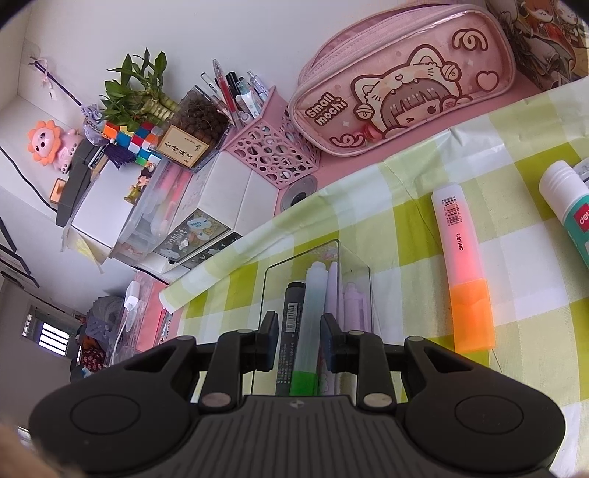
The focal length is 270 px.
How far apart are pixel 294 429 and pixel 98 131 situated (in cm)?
43.2

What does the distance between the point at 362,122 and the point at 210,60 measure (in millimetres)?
202

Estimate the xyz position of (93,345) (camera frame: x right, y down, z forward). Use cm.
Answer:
(-205.2, 91.1, 210.7)

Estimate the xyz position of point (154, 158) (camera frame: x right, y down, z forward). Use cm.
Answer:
(-20.0, -13.7, 33.3)

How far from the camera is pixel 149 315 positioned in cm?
59.4

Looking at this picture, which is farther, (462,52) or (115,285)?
(115,285)

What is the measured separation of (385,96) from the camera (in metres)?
0.200

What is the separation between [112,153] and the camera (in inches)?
12.07

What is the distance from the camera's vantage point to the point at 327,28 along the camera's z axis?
219mm

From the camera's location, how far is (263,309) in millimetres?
277

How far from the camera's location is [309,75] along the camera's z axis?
212 millimetres

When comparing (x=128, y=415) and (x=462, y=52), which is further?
(x=462, y=52)

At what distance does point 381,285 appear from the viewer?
0.193 meters

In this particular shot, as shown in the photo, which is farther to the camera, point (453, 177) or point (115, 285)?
point (115, 285)

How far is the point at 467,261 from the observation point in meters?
0.139

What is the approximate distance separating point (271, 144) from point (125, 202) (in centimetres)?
21.4

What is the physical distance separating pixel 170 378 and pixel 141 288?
0.695 metres
